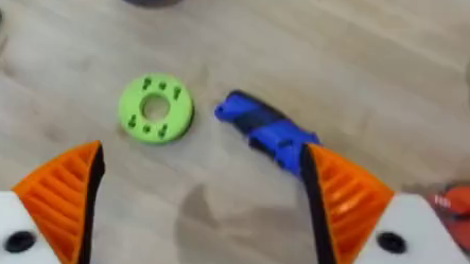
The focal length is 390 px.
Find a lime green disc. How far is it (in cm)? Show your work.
Pixel: (158, 132)
Edge pixels: (119, 108), (192, 108)
Size in the image = 192 − 119 = 73 px
Real size ≈ 8.9 cm
Depth = focal length × real size ÷ size in the image = 390 × 8.9 ÷ 73 = 47.5 cm
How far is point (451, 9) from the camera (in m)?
0.50
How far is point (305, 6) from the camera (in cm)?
50.6
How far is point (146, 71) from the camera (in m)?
0.50
